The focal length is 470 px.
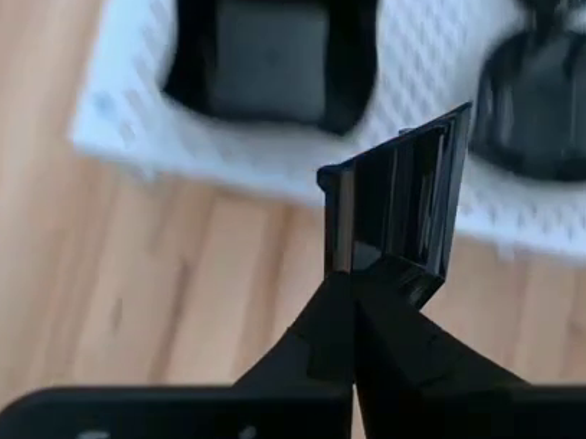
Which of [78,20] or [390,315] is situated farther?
[78,20]

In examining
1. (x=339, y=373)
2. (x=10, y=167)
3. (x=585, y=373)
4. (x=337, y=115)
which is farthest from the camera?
(x=585, y=373)

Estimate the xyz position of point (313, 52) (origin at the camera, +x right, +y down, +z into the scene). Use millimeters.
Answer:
(10, -78, 218)

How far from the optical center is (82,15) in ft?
1.171

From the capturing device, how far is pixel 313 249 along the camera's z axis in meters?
0.370

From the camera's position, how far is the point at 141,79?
0.226 metres

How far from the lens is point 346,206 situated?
0.111 meters

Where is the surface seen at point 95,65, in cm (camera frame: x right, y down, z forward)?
(-9.3, -7.3, 22.3)

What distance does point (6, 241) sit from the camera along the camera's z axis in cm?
33.9

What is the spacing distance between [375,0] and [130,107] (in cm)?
12.4

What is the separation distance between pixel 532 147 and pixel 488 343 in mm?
221

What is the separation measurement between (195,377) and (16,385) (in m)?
0.123

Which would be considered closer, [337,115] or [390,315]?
[390,315]

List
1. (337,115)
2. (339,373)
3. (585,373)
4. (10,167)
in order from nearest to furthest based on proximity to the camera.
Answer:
(339,373)
(337,115)
(10,167)
(585,373)

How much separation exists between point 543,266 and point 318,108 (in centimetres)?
29.5

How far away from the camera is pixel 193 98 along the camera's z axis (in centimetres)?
20.1

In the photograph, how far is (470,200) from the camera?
0.245m

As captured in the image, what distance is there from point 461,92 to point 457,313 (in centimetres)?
20.4

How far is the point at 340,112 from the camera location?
0.202 metres

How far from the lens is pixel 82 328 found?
34.2 cm

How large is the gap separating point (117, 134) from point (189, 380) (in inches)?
8.02

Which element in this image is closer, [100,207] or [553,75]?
[553,75]

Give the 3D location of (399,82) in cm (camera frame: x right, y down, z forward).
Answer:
(5.6, -7.2, 24.3)
